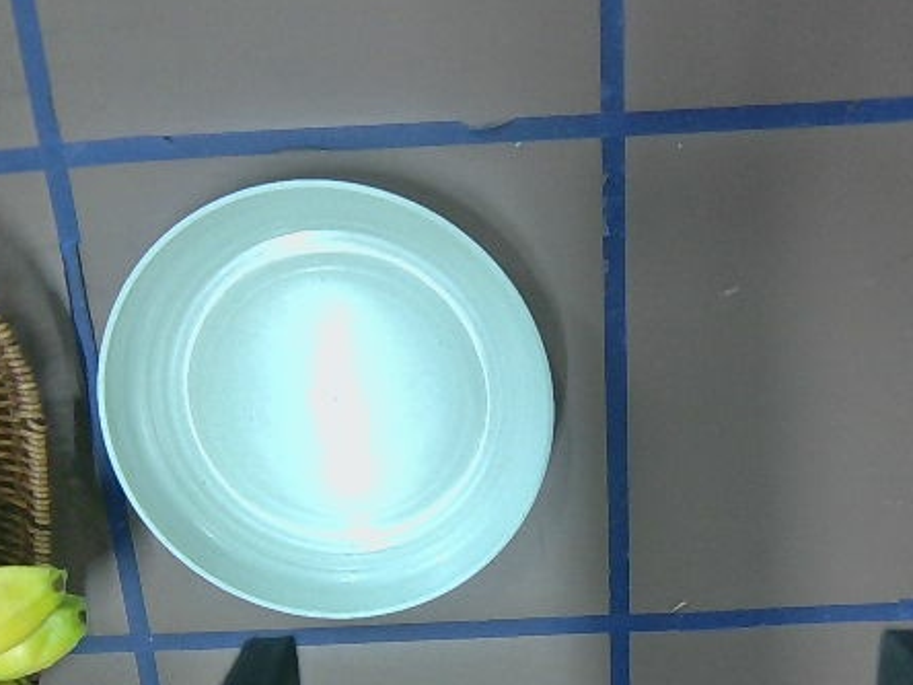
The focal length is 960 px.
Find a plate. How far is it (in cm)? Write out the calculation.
Pixel: (325, 379)
Opposite edges: (99, 398), (552, 398)
Apparent span = 552 - 99 = 453 px
Actual span ≈ 19.4 cm
Depth = focal length * actual span / apparent span = 960 * 19.4 / 453 = 41.1 cm
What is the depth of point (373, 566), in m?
0.449
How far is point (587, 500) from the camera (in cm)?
45.4
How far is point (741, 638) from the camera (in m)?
0.477
